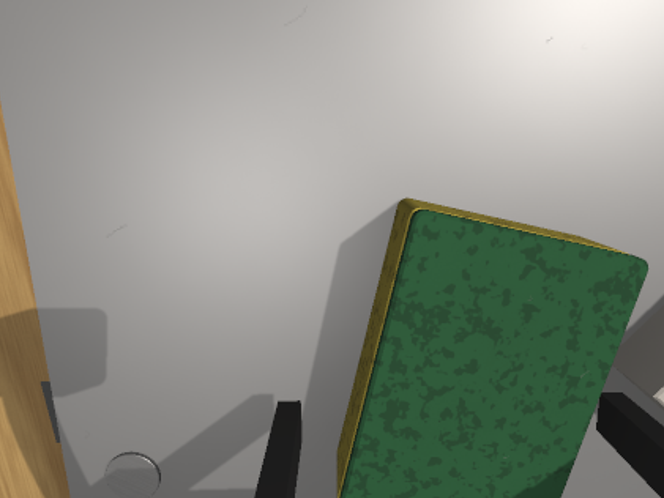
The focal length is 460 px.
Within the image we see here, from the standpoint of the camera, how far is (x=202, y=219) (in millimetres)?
165

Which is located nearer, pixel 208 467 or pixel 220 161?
pixel 220 161

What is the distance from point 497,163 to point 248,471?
15.4cm

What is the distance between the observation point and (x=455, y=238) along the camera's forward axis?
12.7cm

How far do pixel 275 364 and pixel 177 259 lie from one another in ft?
0.176

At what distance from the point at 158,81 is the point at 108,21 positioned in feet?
0.076

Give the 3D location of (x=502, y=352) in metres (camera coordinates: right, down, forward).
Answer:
(0.050, 0.030, 0.133)

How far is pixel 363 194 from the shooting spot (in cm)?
16.2

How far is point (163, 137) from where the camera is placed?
0.523 ft

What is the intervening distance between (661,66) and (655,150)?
0.027m

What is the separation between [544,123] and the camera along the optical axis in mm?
156

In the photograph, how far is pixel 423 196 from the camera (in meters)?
0.162

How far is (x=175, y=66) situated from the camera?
0.155 m

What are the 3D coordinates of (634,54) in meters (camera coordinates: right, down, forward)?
(0.100, -0.064, 0.151)

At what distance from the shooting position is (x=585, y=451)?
182 mm
